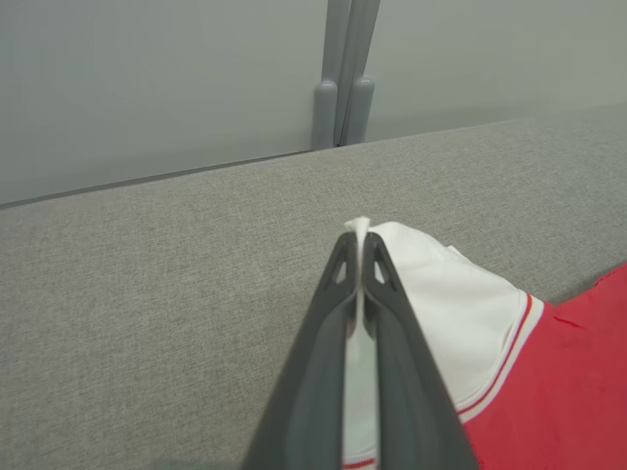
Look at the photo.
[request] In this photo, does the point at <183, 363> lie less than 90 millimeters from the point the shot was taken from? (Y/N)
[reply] N
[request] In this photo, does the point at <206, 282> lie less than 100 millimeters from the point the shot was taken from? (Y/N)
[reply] N
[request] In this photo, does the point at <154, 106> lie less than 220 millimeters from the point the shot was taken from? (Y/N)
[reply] N
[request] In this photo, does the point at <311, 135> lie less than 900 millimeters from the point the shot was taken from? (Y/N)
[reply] Y
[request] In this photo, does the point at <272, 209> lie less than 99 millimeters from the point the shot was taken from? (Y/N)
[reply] N
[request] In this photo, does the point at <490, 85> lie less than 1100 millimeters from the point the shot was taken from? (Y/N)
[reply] Y
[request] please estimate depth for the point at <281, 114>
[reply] Approximately 545 millimeters
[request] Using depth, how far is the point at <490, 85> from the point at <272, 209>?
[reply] Approximately 622 millimeters
